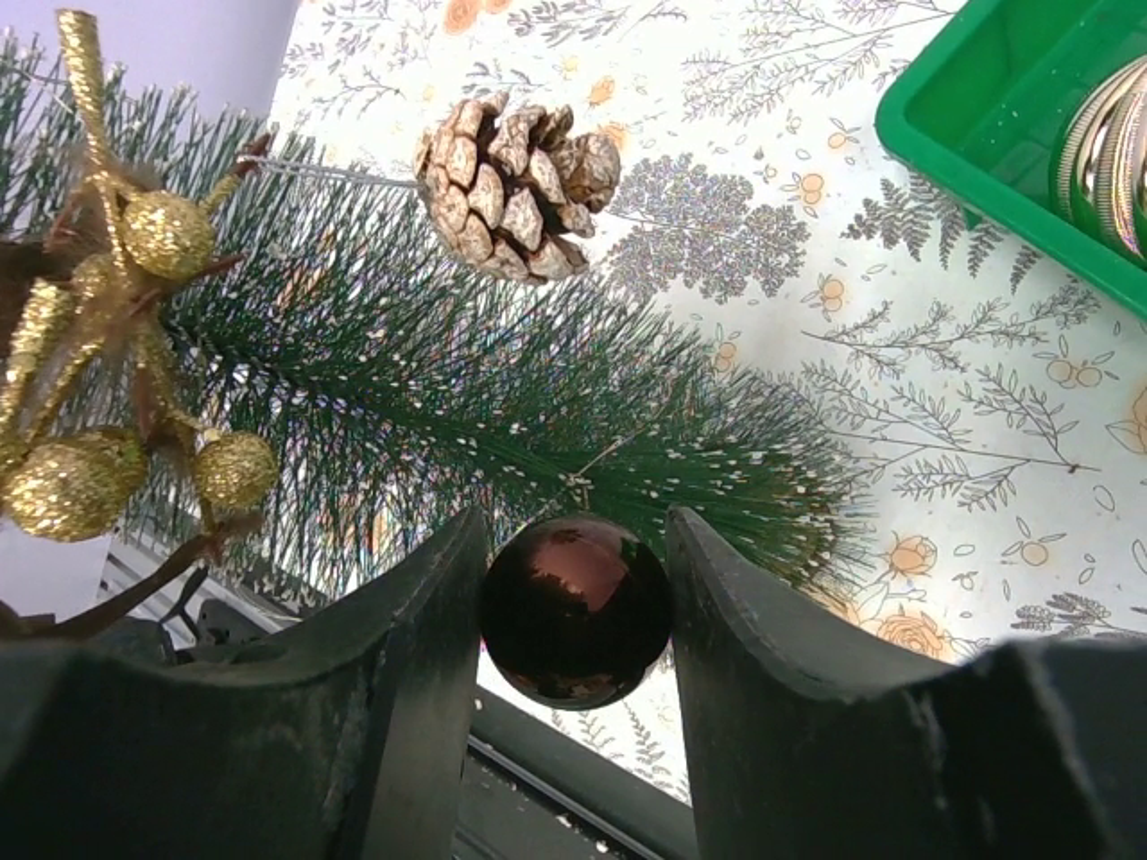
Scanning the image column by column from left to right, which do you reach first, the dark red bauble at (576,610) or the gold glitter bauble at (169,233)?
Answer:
The gold glitter bauble
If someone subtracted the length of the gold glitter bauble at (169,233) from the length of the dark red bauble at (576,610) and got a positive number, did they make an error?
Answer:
No
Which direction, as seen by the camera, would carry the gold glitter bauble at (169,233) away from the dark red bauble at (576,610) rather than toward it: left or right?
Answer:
Left
